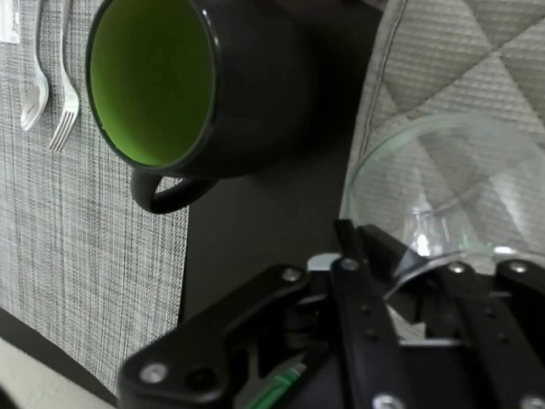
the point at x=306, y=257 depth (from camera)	29.1 cm
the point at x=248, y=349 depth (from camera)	10.3 cm
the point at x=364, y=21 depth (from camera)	23.9 cm
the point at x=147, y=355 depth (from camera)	9.1 cm
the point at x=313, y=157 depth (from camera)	27.3 cm
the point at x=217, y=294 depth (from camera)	34.5 cm
